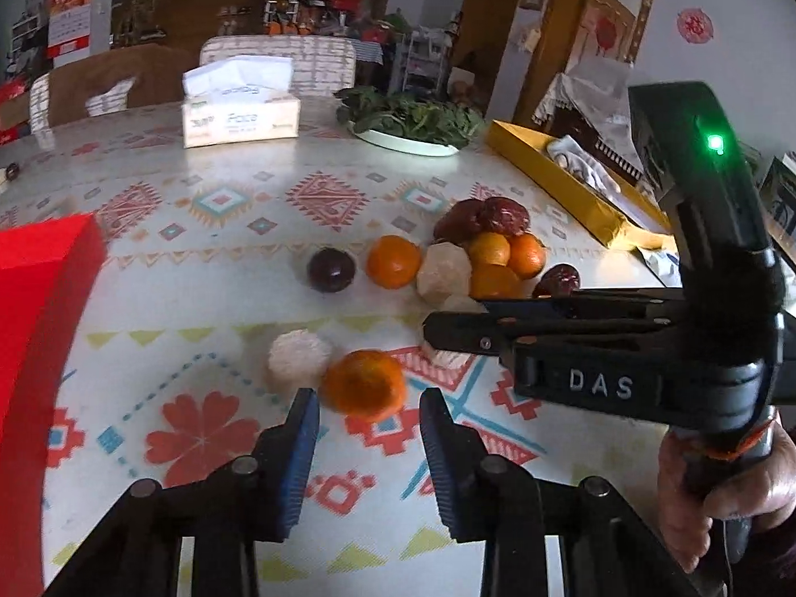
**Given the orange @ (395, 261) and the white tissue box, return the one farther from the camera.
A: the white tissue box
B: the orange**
A

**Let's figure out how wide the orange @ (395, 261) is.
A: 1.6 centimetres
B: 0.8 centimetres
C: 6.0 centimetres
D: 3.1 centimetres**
D

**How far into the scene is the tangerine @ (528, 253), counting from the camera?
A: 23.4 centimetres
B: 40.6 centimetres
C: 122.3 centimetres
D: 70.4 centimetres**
A

